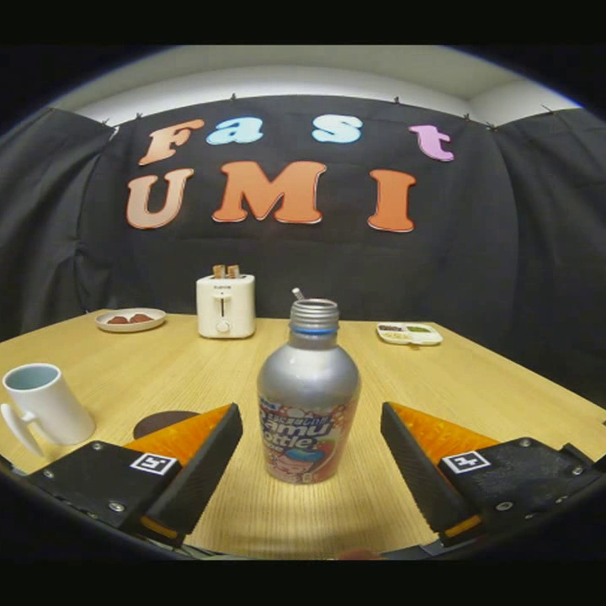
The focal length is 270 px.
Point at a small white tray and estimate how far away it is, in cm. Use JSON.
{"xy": [407, 333], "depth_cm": 68.2}
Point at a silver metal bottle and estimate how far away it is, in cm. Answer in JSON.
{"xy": [307, 394], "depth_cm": 16.4}
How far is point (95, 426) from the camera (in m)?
0.217
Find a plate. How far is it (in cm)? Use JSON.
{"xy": [130, 320], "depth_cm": 69.4}
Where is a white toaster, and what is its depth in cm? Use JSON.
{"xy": [225, 305], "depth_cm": 62.8}
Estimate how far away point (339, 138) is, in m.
0.834
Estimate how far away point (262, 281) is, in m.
0.916
